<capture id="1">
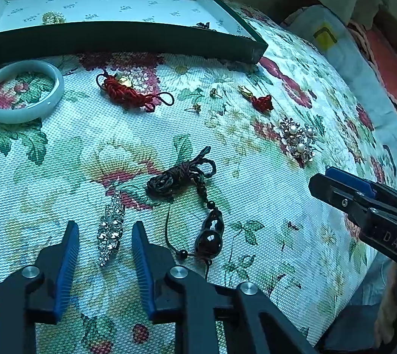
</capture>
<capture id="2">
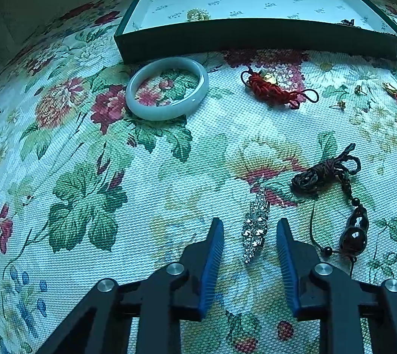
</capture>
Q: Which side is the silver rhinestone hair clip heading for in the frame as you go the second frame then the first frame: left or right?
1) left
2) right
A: 1
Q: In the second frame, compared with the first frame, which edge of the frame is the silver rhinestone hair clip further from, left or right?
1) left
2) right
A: 1
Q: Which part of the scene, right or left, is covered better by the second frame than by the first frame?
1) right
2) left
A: 2
